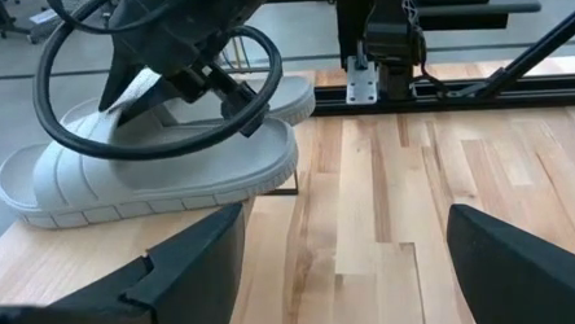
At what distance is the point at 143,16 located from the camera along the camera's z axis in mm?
267

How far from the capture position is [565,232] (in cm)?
45.3

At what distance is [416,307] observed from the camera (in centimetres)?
41.2

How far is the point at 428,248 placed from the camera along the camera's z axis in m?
0.469

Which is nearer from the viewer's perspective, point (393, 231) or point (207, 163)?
point (207, 163)

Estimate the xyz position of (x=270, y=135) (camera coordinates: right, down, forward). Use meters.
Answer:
(-0.014, -0.023, 0.361)

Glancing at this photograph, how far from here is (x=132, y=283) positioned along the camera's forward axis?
0.219 feet

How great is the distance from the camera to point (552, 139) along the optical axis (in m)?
0.585

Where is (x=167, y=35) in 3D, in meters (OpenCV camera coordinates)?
(-0.076, -0.081, 0.269)

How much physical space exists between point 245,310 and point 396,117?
1.338 feet

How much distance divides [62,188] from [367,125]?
1.561 ft

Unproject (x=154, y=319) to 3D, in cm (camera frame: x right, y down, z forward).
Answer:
(-1.8, 2.2, 6.0)

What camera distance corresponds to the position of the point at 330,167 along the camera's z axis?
2.014ft

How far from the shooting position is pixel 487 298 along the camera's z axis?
0.086m

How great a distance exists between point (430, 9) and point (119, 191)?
904 millimetres

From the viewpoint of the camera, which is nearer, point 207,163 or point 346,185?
point 207,163

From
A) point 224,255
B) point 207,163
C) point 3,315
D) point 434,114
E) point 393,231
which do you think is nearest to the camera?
point 3,315

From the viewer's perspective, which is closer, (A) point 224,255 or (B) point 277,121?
(A) point 224,255

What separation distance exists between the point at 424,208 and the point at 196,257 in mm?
485

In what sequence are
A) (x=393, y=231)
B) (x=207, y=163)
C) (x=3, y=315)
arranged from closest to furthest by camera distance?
(x=3, y=315) → (x=207, y=163) → (x=393, y=231)

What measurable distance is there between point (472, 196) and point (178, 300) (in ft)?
1.702

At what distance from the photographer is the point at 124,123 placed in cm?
34.0

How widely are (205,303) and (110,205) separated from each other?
288 millimetres
